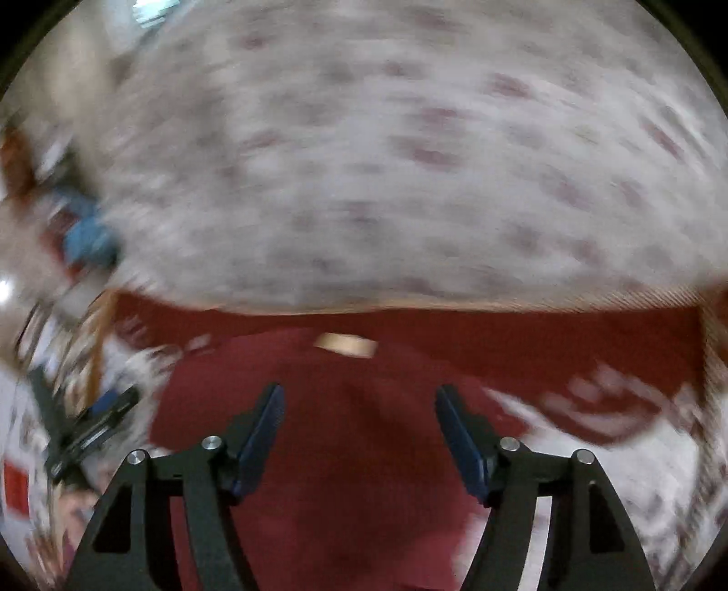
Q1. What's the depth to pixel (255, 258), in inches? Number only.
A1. 13.3

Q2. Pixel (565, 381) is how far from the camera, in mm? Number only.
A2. 174

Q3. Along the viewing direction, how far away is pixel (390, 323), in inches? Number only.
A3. 11.1

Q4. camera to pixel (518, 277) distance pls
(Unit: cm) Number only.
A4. 21.8

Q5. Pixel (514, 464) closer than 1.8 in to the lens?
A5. No.

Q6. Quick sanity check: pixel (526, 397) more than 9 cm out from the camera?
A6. Yes.

